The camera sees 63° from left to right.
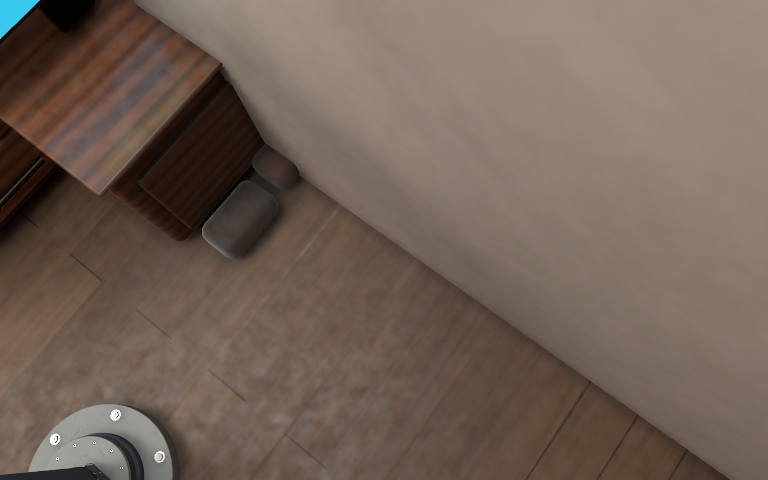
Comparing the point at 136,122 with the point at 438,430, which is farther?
the point at 438,430

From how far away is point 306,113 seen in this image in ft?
3.992

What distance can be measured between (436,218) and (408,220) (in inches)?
6.19

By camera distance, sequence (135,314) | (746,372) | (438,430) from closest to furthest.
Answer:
(746,372) → (438,430) → (135,314)

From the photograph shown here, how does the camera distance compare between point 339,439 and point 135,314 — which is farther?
point 135,314

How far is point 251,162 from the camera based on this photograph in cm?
168.4

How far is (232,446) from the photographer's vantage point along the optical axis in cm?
153.4

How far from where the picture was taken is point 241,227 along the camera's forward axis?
1609 millimetres

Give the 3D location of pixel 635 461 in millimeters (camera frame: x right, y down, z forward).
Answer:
(588, 518, 1463)

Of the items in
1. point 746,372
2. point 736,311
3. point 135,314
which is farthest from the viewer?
point 135,314

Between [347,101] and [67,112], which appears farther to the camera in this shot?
[67,112]

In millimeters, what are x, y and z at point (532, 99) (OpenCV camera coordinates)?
(156, -148, 659)

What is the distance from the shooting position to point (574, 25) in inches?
20.63

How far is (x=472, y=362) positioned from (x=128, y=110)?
38.45 inches

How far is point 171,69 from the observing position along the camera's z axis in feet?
4.293

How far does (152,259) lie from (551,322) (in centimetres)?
105.6

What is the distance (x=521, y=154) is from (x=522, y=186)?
85mm

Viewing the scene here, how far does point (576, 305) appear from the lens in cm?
112.1

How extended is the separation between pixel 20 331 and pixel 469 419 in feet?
3.920

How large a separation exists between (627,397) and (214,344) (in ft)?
3.323

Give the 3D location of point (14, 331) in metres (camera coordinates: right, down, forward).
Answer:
(-0.980, 0.243, 1.659)

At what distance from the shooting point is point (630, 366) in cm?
121.4

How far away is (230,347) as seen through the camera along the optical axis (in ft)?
5.274
